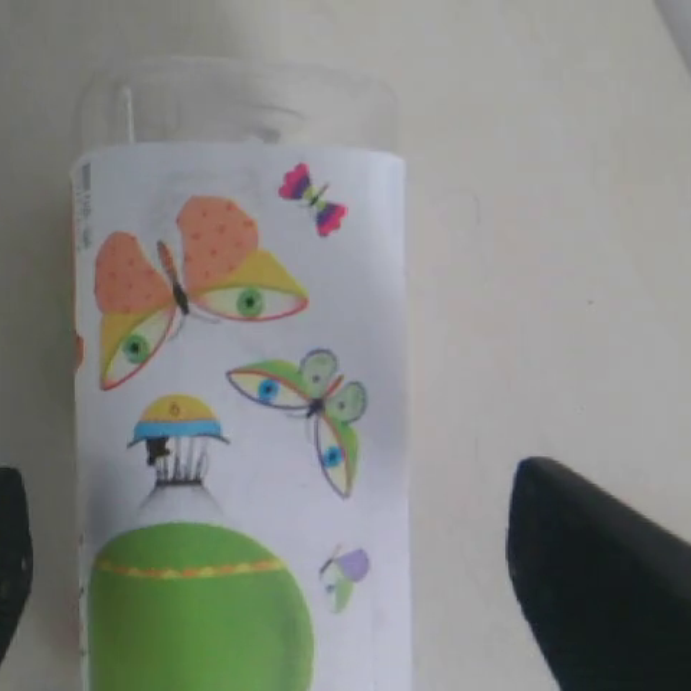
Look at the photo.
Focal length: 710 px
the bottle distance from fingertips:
3.3cm
